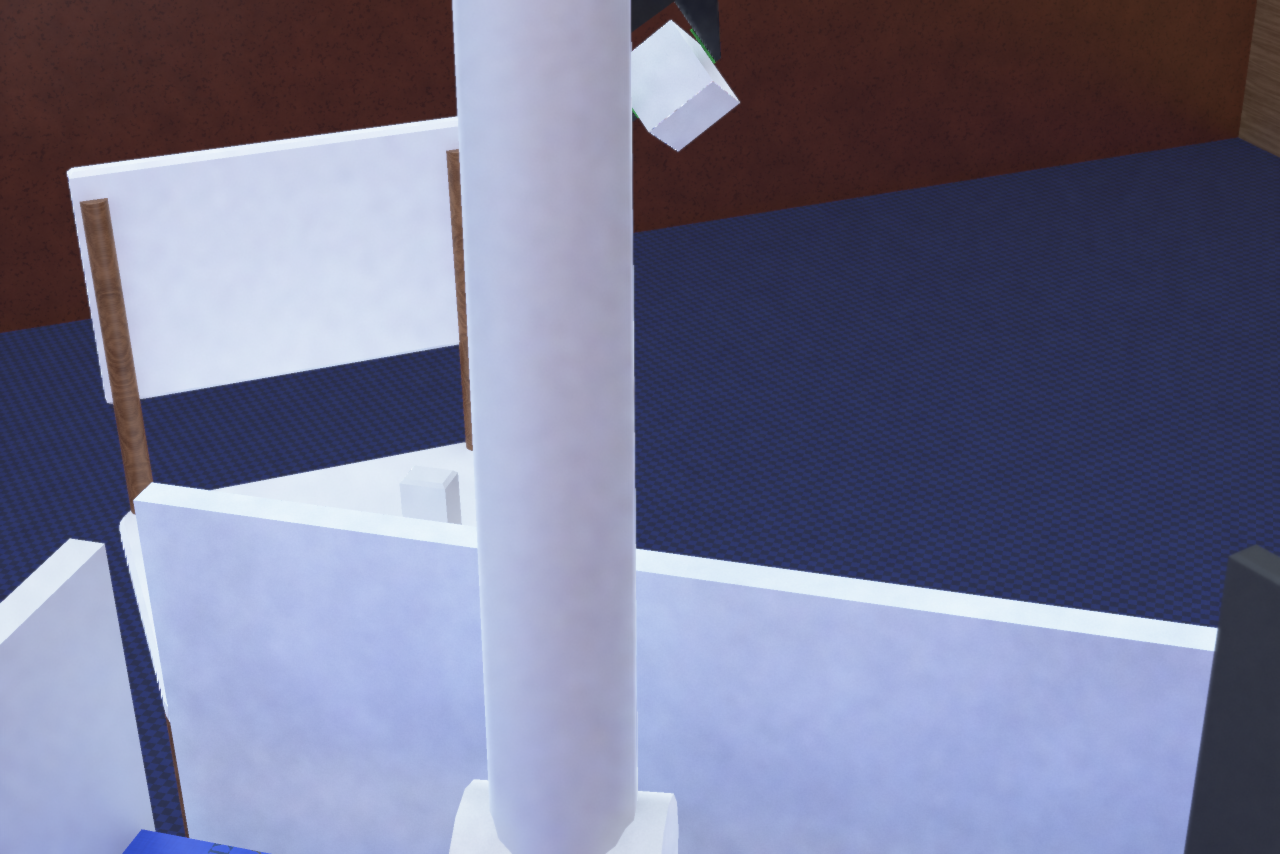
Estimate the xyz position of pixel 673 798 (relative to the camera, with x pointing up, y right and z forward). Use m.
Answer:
(-0.163, 0.015, 0.818)

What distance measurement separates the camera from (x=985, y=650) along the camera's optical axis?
2.960ft

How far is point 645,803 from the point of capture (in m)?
0.800

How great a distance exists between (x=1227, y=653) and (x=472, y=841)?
458mm

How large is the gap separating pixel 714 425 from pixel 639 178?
90.5 centimetres

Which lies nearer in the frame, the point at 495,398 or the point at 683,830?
the point at 495,398

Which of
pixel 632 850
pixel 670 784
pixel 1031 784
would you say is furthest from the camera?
pixel 670 784

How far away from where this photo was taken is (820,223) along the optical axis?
3996mm

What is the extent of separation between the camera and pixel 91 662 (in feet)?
3.118

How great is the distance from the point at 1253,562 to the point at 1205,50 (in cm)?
417.8

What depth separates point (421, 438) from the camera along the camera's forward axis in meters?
3.162

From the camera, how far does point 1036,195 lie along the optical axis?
4119mm

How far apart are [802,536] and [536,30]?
7.401ft

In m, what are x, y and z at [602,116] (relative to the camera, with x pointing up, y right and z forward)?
(0.110, -0.013, 0.660)

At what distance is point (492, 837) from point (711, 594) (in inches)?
7.72

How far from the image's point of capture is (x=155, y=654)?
1804 millimetres

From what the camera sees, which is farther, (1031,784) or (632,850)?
(1031,784)

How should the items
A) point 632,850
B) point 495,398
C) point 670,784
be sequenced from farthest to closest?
point 670,784
point 632,850
point 495,398

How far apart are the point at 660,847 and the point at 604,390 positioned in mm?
206

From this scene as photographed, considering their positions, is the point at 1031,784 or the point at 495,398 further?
the point at 1031,784

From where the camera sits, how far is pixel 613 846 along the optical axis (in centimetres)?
78.1

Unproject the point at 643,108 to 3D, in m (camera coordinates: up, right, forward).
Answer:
(0.181, 0.002, 1.065)

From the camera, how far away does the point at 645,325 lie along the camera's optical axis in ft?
11.648
